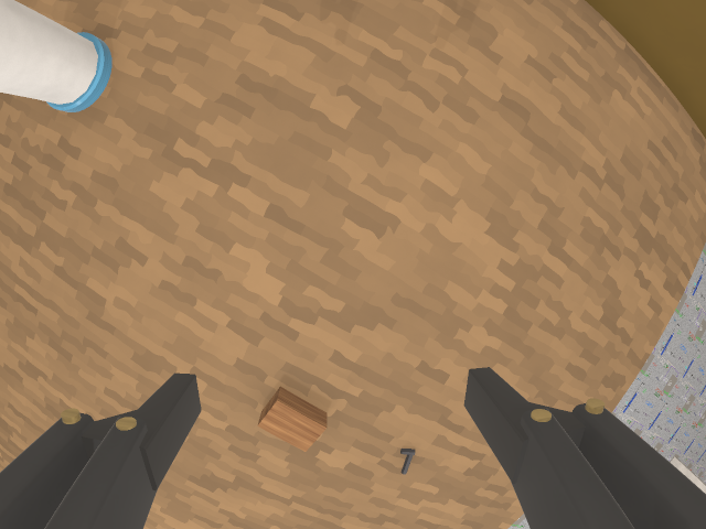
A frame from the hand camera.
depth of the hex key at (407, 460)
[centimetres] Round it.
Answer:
41 centimetres
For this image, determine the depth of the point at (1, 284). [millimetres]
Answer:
341 millimetres
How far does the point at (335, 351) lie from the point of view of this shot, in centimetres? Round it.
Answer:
38 centimetres
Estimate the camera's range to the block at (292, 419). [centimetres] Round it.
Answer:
37 centimetres
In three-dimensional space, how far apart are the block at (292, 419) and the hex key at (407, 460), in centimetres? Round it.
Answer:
16 centimetres
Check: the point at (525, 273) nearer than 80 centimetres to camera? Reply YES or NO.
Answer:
YES
